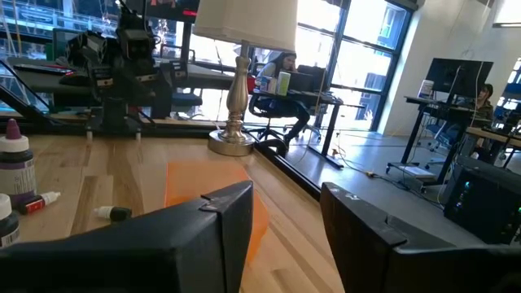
Is the claim 'the bottle @ column 17, row 163 is nearer the camera than the white cap @ column 6, row 211' false?
=> Yes
If you pull the bottle @ column 17, row 163 toward the centre of the photo, on which side of it are you, left or right?
=> Right
In an image editor, if I drag the bottle @ column 17, row 163 horizontally until it overlaps the gripper, which direction, left or right, do I drag?
=> Right
